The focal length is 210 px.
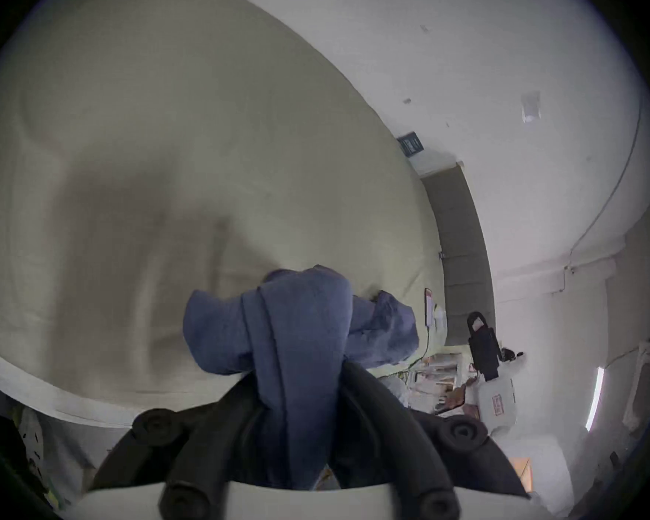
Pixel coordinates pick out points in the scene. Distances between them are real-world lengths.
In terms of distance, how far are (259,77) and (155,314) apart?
17.52 inches

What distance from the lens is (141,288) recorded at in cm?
14.4

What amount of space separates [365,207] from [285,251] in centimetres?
29.4

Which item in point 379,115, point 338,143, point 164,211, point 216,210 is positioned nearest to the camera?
point 164,211

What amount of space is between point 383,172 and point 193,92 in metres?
0.635

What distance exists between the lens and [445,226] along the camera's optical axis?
3.674 feet

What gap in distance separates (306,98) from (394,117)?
82.4 centimetres

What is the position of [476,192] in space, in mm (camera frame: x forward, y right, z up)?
(1491, 1350, 587)

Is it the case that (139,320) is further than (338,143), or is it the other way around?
(338,143)

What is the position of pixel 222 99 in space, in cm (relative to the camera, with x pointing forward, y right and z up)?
(23.4, -15.4, 24.6)

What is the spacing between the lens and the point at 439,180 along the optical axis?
48.01 inches

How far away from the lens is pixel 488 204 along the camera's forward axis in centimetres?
161.5

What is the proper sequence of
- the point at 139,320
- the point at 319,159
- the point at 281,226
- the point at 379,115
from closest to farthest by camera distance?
the point at 139,320, the point at 281,226, the point at 319,159, the point at 379,115

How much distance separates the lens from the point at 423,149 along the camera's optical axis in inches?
46.07

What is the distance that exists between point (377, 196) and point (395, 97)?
74.6cm

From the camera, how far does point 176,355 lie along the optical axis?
0.157 meters

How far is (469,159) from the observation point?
46.27 inches

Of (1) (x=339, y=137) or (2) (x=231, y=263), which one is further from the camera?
(1) (x=339, y=137)

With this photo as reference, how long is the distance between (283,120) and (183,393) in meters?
0.442

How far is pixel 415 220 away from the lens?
871 mm

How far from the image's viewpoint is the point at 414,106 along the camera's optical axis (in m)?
0.881

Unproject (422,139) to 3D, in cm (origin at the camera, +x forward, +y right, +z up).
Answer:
(109.5, 62.5, 75.3)

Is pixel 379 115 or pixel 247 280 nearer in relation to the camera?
pixel 247 280
